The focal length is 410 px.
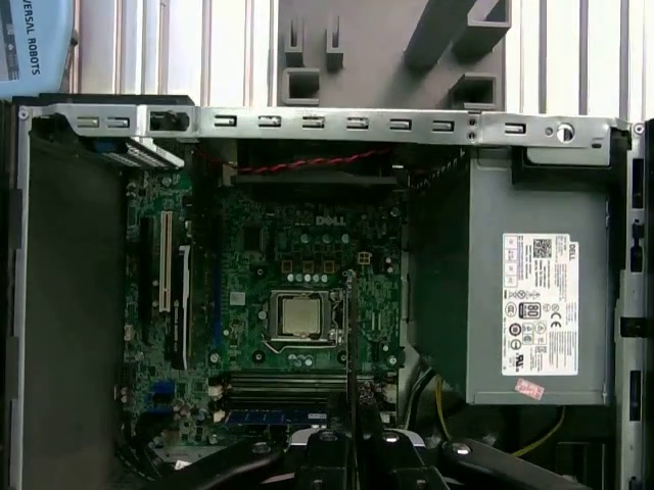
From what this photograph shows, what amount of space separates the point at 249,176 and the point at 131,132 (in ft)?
0.203

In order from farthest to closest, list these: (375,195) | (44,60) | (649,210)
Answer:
(44,60)
(375,195)
(649,210)

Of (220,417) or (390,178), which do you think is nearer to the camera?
(390,178)

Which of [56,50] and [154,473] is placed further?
[56,50]

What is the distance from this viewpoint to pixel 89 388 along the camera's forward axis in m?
0.307

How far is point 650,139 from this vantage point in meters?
0.211

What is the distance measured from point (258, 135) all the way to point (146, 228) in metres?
0.198

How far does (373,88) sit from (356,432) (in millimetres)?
317

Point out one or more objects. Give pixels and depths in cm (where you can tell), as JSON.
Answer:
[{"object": "motherboard", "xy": [295, 256], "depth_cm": 35.9}, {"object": "grey power supply", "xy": [541, 295], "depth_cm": 22.0}, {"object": "ram", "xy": [349, 337]}, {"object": "blue strip", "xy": [275, 415], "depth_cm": 34.2}]

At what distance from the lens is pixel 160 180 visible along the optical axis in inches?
14.10

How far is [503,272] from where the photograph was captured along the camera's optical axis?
220mm

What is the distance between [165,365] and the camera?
0.355 m

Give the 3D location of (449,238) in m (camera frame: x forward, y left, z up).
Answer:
(0.254, -0.077, 0.008)

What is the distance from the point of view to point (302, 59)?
0.358m

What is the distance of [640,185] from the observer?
21.2cm

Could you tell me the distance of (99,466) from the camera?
0.324m

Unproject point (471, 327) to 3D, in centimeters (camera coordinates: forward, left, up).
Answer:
(22.0, -7.9, -4.2)

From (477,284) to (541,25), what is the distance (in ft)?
0.998
